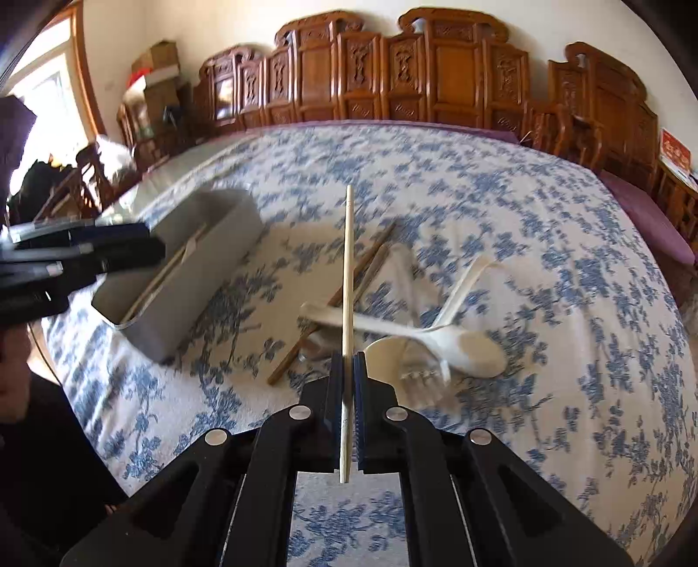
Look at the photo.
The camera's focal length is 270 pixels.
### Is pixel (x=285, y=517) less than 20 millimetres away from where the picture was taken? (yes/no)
no

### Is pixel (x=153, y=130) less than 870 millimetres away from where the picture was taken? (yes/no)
no

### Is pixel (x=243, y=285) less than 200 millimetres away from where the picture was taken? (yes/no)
no

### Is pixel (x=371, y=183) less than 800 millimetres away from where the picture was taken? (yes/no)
yes

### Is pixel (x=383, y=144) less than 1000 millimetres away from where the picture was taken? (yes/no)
yes

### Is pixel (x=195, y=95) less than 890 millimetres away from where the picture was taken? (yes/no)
no

